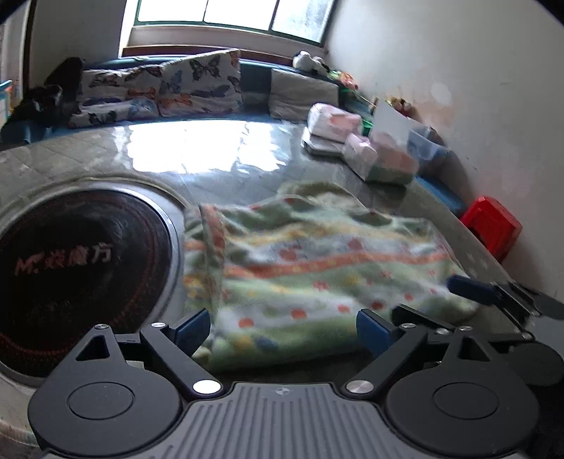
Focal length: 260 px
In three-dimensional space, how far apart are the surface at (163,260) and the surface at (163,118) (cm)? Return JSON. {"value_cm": 152.0}
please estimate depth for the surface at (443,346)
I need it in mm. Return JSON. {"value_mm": 79}
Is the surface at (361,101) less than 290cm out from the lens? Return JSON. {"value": true}
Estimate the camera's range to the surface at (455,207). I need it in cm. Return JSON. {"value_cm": 130.1}
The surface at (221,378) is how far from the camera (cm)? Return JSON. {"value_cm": 14.7}
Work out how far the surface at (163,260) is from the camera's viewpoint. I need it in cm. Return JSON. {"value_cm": 20.8}
